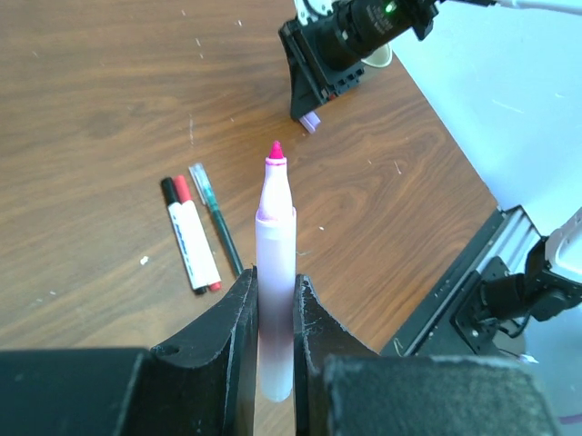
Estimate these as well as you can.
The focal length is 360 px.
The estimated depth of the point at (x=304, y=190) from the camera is forty-six centimetres.
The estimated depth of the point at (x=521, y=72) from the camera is sixty-five centimetres.
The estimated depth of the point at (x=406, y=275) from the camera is fifty centimetres.
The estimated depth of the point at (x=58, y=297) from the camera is twenty-eight centimetres.
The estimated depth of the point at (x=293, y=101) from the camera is forty-seven centimetres.
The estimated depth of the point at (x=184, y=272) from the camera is thirty-four centimetres.
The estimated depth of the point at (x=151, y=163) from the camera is thirty-six centimetres.
